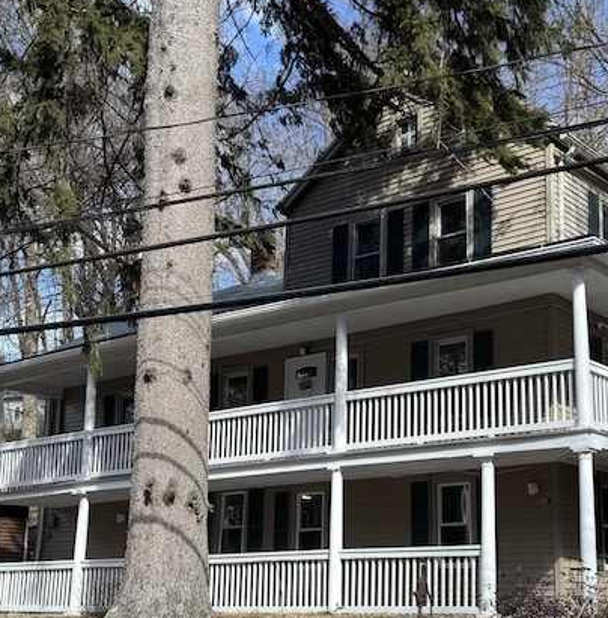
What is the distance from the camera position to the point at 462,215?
18931mm

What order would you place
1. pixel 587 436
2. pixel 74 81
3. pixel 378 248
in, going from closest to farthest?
pixel 587 436
pixel 74 81
pixel 378 248

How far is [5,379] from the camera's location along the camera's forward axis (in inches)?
943

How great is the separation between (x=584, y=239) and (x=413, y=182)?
5.02 m

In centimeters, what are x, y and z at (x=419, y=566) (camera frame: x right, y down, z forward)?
(154, 344, 1444)

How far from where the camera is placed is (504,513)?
17262 mm

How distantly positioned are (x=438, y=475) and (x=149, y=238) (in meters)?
6.47

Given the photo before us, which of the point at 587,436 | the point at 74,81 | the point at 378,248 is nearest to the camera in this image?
the point at 587,436

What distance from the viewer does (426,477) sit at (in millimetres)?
18100

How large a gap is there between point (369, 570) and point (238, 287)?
1057 cm

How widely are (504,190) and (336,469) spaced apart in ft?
18.3

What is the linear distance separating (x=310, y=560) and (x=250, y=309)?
5084 millimetres

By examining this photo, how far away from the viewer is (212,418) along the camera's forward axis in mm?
18647

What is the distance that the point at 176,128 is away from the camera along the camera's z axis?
50.2 ft

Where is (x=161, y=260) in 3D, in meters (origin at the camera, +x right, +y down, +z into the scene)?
(-1.91, -0.65, 14.89)

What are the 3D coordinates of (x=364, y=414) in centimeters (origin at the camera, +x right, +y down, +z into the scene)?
(95, 164, 1690)

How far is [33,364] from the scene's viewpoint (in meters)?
22.9

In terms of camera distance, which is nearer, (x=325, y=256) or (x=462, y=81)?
(x=462, y=81)

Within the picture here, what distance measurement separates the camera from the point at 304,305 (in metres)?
18.1

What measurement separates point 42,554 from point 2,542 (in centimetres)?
364

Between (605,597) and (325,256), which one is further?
(325,256)

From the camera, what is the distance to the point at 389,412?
16552 mm

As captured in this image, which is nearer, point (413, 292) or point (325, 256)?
point (413, 292)
